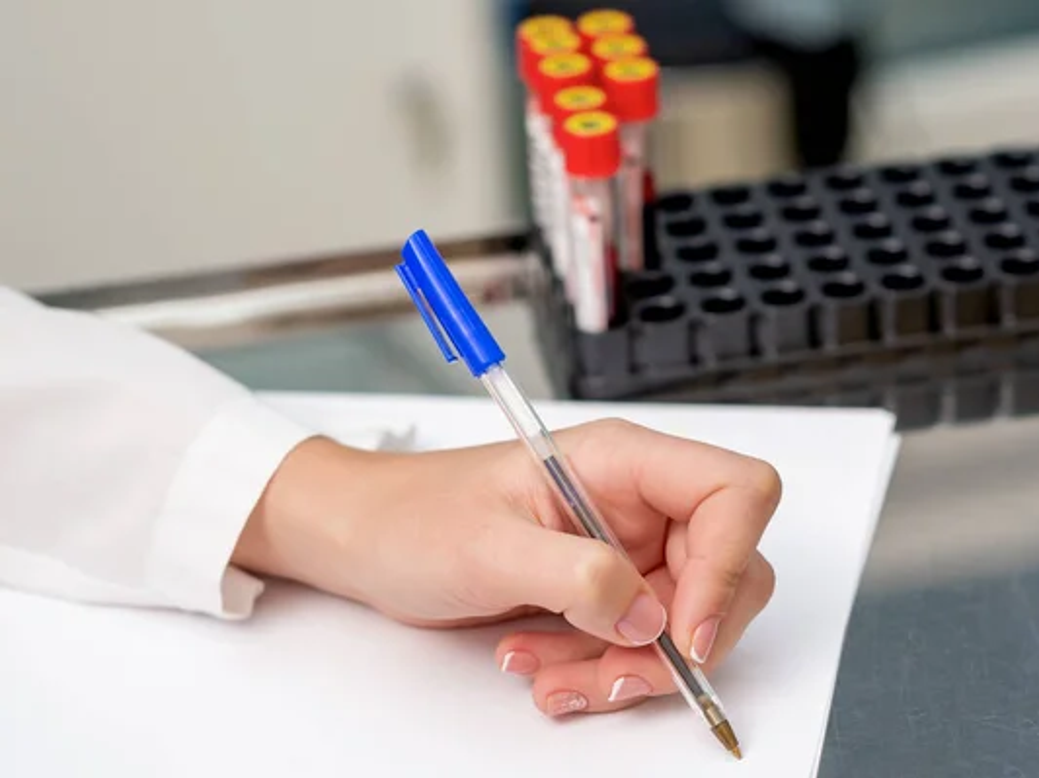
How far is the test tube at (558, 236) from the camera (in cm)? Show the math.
Opposite edges: (603, 90), (566, 297)
True size ≈ 7.1 cm
Apparent size = √((603 - 566)² + (297 - 90)²) = 210 px
Focal length ≈ 2600 px
Distance from the camera = focal length × true size / apparent size = 2600 × 7.1 / 210 = 87.9 cm
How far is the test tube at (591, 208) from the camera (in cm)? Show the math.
Opposite edges: (584, 110), (604, 331)
True size ≈ 7.3 cm
Apparent size = √((604 - 584)² + (331 - 110)²) = 222 px
Distance from the camera = focal length × true size / apparent size = 2600 × 7.3 / 222 = 85.5 cm
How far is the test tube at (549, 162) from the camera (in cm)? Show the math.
Opposite edges: (563, 52), (563, 281)
True size ≈ 7.8 cm
Apparent size = 281 - 52 = 229 px
Distance from the camera = focal length × true size / apparent size = 2600 × 7.8 / 229 = 88.6 cm
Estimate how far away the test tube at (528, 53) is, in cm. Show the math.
Opposite edges: (546, 15), (546, 225)
True size ≈ 7.3 cm
Apparent size = 225 - 15 = 210 px
Distance from the camera = focal length × true size / apparent size = 2600 × 7.3 / 210 = 90.4 cm
